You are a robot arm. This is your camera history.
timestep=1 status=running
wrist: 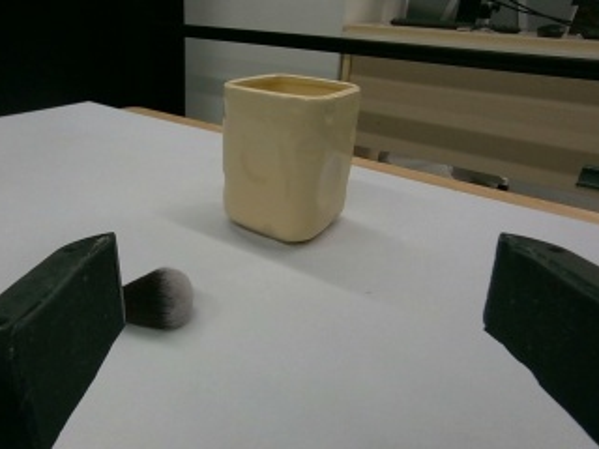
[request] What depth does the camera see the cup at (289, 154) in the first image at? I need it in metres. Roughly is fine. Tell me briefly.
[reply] Around 0.27 m.
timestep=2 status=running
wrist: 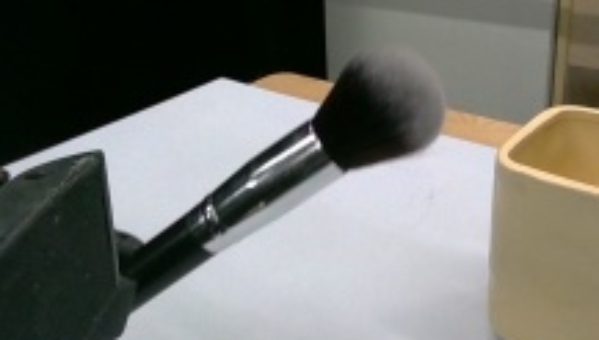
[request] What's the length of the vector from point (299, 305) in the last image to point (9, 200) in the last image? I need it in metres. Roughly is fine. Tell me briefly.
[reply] Best guess: 0.30 m.
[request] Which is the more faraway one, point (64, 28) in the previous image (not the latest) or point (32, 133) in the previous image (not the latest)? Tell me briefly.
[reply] Point (64, 28) in the previous image (not the latest) is further away.
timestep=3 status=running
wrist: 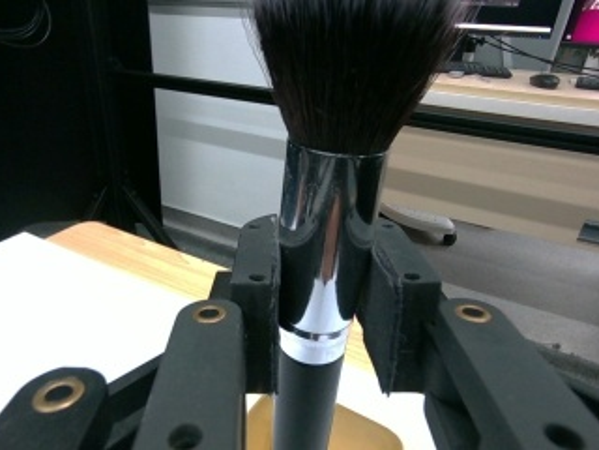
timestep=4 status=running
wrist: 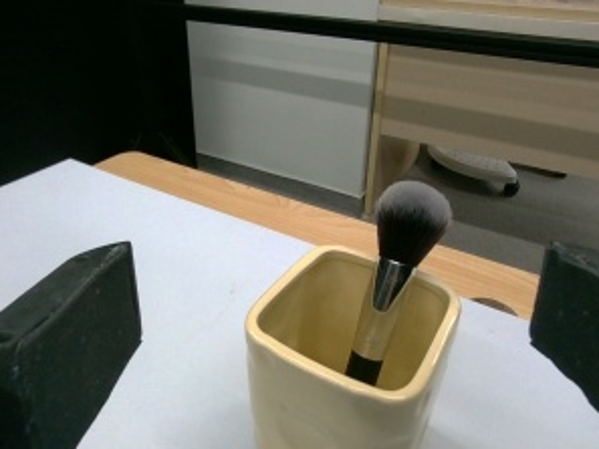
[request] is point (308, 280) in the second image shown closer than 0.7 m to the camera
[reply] yes
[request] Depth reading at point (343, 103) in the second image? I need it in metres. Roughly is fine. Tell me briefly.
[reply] I'd say 0.18 m.
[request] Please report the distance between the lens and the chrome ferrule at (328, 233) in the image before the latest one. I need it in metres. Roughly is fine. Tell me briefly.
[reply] Close to 0.08 m.
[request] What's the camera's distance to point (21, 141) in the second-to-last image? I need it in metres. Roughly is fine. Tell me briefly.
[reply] Looks like 1.29 m.
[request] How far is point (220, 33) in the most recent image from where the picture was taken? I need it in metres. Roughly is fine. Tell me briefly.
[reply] Maybe 1.62 m.
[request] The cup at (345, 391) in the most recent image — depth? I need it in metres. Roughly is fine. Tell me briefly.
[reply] 0.16 m from the camera.
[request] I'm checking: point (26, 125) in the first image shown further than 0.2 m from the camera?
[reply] yes
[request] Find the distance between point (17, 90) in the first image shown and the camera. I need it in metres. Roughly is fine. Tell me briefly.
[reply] It's roughly 1.30 m from the lens.
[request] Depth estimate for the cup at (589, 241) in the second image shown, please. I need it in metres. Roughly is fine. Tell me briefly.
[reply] Its depth is about 0.25 m.
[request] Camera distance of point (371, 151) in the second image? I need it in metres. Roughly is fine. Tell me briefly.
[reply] Somewhere near 0.18 m.
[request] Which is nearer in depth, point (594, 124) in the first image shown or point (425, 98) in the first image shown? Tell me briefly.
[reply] It's point (594, 124) in the first image shown.
